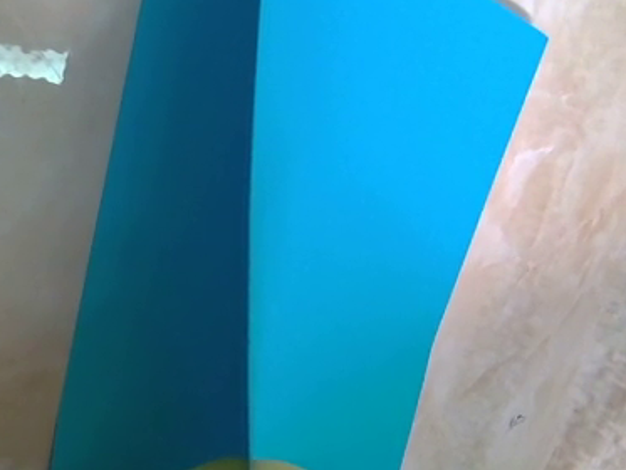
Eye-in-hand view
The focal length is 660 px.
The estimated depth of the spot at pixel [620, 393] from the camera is 35 cm.
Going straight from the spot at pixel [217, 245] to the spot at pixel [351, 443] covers 7 cm.
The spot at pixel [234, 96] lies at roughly 8 cm from the camera.
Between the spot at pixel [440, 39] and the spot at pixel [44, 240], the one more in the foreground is the spot at pixel [44, 240].
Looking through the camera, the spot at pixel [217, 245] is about 9 cm away.
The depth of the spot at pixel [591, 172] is 20 cm.
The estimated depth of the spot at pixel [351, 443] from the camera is 14 cm.
